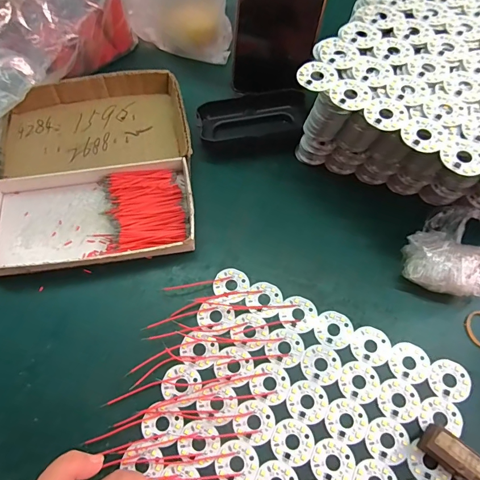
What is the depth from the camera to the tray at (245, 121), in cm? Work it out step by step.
Edges: (199, 127), (305, 118)
Actual size across the view ≈ 11.1 cm
Size in pixels = √((305 − 199)² + (127 − 118)²) = 106 px
Focal length ≈ 370 px
Depth = focal length × actual size / size in pixels = 370 × 11.1 / 106 = 38.7 cm
